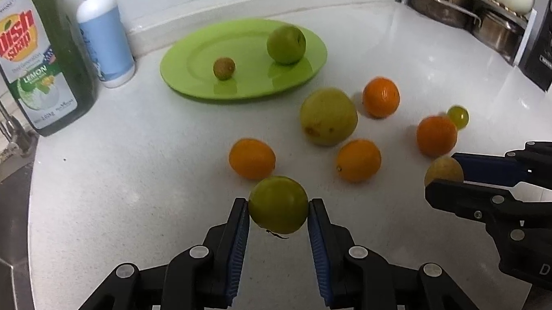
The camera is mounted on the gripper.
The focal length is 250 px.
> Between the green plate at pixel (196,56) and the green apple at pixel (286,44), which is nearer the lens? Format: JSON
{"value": "green apple"}
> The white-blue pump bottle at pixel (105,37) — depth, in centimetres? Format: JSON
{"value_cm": 24.4}
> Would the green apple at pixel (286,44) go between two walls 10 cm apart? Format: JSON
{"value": true}
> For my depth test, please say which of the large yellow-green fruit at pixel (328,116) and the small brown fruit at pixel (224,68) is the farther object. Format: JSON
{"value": "small brown fruit"}
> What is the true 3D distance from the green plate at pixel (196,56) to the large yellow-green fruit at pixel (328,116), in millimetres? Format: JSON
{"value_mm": 230}
